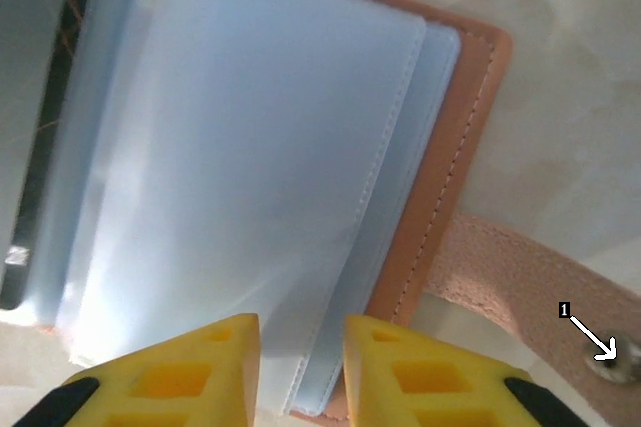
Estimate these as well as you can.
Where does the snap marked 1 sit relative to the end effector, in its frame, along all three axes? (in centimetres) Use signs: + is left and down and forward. (-6.8, +0.2, -0.4)
